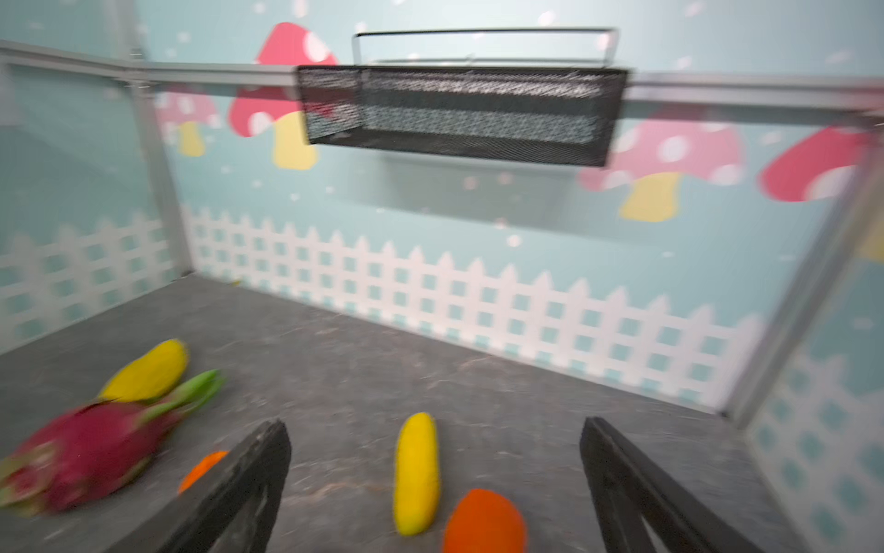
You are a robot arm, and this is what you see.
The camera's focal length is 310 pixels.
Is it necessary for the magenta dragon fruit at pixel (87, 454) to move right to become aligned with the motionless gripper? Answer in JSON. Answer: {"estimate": true}
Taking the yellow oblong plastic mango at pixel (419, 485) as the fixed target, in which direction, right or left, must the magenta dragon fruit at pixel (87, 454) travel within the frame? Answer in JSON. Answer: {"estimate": "right"}
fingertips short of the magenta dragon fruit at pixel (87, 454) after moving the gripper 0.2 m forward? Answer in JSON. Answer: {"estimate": false}
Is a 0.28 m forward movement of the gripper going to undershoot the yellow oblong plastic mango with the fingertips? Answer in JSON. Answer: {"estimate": false}
